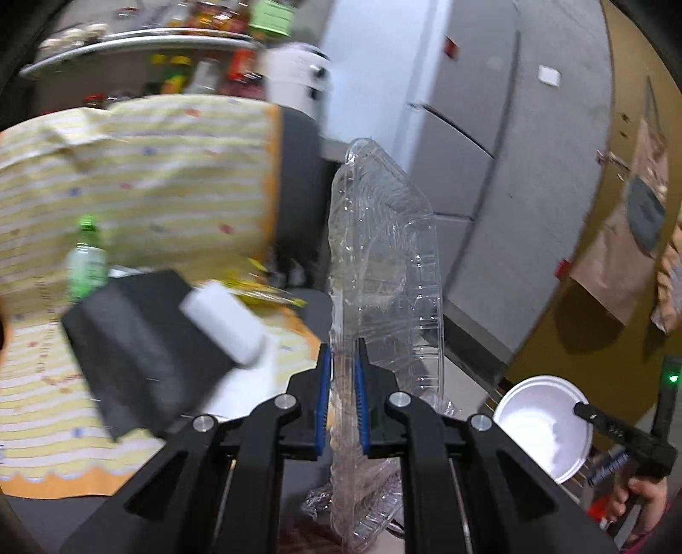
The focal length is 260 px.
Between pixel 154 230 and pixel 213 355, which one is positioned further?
pixel 154 230

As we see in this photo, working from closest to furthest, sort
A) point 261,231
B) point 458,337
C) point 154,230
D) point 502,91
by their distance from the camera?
1. point 154,230
2. point 261,231
3. point 502,91
4. point 458,337

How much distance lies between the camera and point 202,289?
28.9 cm

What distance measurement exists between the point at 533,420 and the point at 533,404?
0.024m

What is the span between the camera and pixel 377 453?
2.54 inches

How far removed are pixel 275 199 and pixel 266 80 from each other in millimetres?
428

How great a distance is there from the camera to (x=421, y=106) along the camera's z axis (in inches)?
18.69

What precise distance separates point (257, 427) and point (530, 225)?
109.9cm

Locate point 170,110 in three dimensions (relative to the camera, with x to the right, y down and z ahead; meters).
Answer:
(-0.266, -0.278, 0.275)

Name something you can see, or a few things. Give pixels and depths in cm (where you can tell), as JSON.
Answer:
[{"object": "green-capped bottle", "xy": [88, 260]}, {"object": "yellow wrapper", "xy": [264, 294], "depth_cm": 42.3}, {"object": "grey cabinet", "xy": [469, 128], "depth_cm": 60.1}, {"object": "yellow striped cloth", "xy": [149, 170], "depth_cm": 28.1}, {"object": "clear plastic clamshell container", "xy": [384, 264]}, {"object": "black box", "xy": [141, 350], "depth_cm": 20.3}]

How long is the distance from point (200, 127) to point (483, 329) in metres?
1.206

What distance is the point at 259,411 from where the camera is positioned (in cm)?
7.2

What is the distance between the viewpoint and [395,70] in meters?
0.493

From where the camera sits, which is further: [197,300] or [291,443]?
[197,300]

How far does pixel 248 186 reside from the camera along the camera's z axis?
400mm

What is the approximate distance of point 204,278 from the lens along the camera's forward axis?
421mm

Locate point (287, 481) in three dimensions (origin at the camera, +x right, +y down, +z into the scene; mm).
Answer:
(-51, 185, 196)

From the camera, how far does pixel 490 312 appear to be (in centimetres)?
100.4
